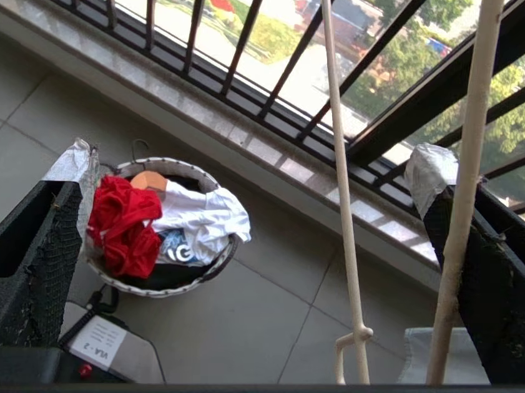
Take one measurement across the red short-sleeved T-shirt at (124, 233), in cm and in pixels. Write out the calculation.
Real span ≈ 20.5 cm
Edges: (114, 275), (135, 187)
Apparent span = √((135 − 114)² + (275 − 187)²) = 90 px
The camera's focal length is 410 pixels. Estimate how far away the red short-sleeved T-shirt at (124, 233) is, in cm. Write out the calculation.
Depth = focal length × real span ÷ apparent span = 410 × 20.5 ÷ 90 = 93.4 cm
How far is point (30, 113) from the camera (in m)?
1.375
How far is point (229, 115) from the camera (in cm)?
119.0
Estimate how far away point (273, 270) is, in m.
1.326
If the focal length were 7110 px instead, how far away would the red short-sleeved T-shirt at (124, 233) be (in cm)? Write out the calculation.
Depth = focal length × real span ÷ apparent span = 7110 × 20.5 ÷ 90 = 1619.5 cm
